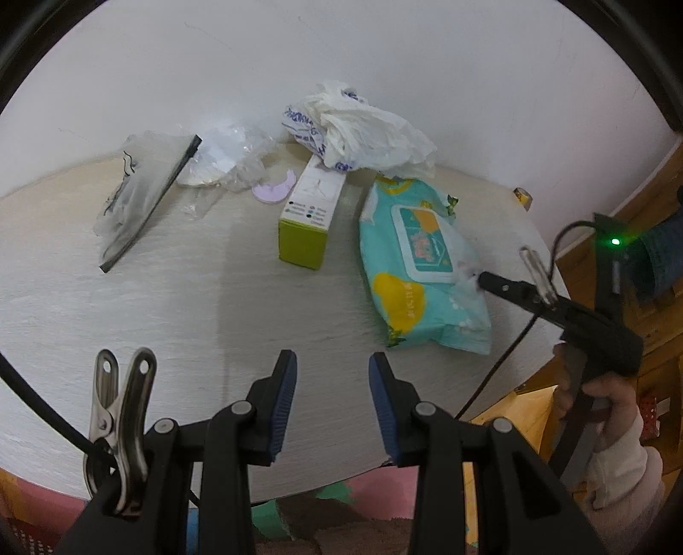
1. Do you know how wide the green-and-white box is? Use inches. Answer in a sentence.
To fit around the green-and-white box, the fingers should spread 1.5 inches.
2. How far does the white plastic bag at (389, 153) lie from the point of view of this shot? Use inches. Answer in a sentence.
Along the camera's viewing axis, the white plastic bag at (389, 153) is 9.2 inches out.
